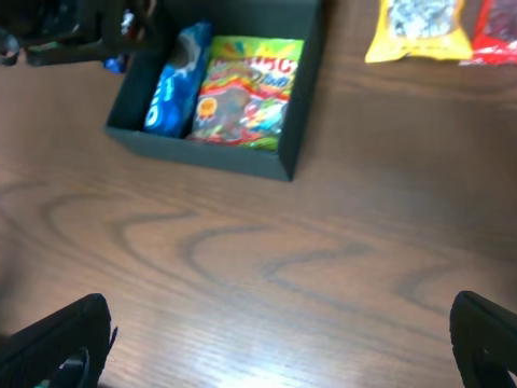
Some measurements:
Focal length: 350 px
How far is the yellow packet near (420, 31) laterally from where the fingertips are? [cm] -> 16.3 centimeters to the right.
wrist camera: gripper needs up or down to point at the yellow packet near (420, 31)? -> Up.
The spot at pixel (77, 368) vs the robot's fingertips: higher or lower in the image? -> Lower.
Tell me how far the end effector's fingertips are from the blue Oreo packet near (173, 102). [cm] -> 36.8 centimeters.
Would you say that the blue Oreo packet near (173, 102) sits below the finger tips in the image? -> No.
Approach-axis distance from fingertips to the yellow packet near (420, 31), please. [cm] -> 36.4 centimeters.
